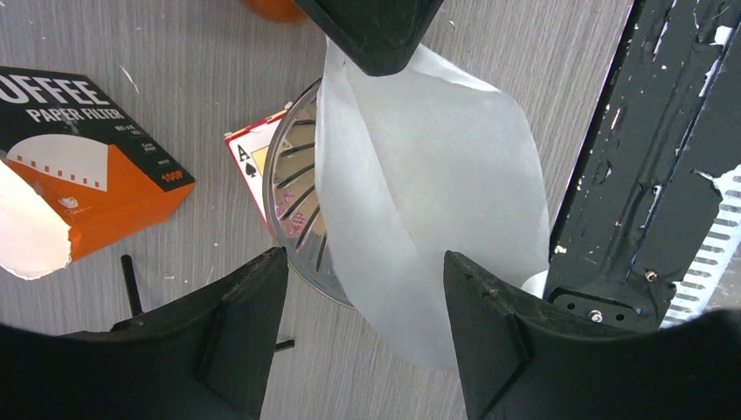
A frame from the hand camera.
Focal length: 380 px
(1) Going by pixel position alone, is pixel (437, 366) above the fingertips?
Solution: No.
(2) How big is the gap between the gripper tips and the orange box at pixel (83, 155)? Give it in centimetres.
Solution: Around 23cm.
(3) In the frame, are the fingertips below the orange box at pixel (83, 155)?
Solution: Yes.
